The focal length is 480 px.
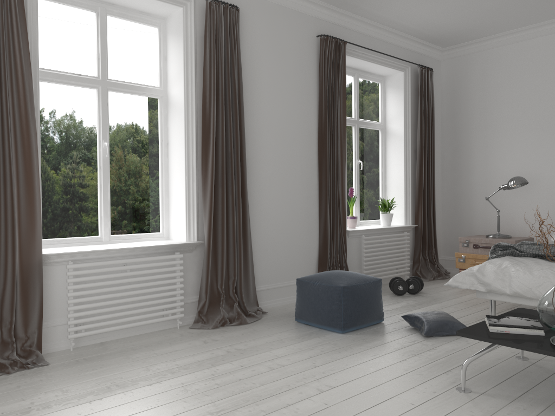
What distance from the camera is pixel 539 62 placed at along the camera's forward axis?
563cm

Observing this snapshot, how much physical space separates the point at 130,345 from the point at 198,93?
2.07 m

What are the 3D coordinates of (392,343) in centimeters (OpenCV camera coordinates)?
(81, 95, 337)

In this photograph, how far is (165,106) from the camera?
418cm

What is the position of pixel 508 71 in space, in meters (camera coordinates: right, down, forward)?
(2.83, -1.67, 5.89)

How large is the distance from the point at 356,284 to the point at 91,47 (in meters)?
2.79

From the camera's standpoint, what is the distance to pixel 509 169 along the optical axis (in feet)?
19.4

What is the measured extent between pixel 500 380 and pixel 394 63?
4.21m

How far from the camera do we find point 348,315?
3.62m

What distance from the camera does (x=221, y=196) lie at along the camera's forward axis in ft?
13.1

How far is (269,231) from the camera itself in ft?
14.9

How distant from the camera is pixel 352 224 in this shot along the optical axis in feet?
18.2

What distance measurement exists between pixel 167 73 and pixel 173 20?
17.2 inches

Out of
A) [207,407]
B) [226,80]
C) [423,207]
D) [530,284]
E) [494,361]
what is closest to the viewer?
[207,407]

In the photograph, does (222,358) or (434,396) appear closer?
(434,396)

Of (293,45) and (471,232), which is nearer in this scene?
(293,45)

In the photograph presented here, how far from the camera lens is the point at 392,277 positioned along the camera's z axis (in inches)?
224

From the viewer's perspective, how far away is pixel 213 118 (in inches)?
156

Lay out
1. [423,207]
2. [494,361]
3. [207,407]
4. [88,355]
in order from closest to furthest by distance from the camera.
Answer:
1. [207,407]
2. [494,361]
3. [88,355]
4. [423,207]

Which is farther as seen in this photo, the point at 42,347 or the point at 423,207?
the point at 423,207

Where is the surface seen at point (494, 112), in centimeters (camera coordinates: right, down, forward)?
(272, -120, 604)

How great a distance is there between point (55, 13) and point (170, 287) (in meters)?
2.25

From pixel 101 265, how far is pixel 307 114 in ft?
8.34
